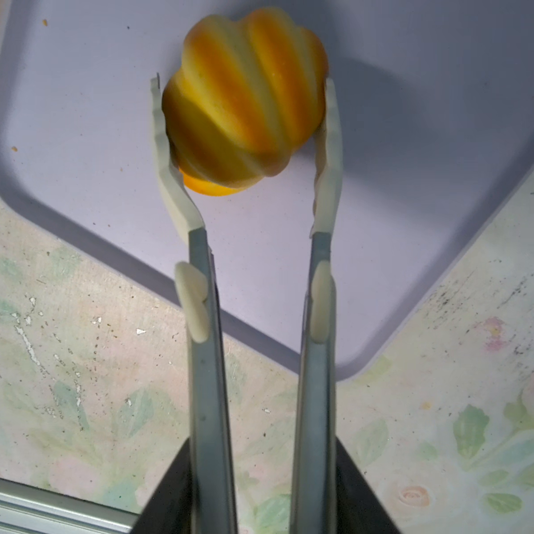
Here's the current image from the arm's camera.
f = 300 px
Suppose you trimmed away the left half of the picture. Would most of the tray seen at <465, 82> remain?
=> yes
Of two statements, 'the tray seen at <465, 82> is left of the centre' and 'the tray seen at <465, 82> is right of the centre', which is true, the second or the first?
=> the second
